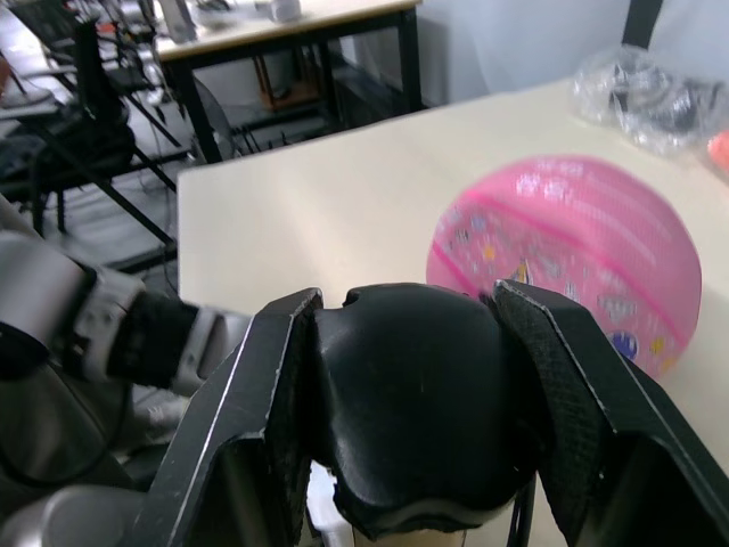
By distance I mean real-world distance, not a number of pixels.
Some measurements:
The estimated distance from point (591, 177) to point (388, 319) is 22.8 centimetres.
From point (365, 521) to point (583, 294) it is 21.2 centimetres.
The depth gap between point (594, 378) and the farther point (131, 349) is 20.9 centimetres.
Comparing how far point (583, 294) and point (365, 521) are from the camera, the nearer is point (365, 521).
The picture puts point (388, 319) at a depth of 7.9 centimetres.
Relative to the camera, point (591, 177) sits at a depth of 25.8 centimetres.
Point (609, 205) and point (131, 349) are 29.0 centimetres apart.
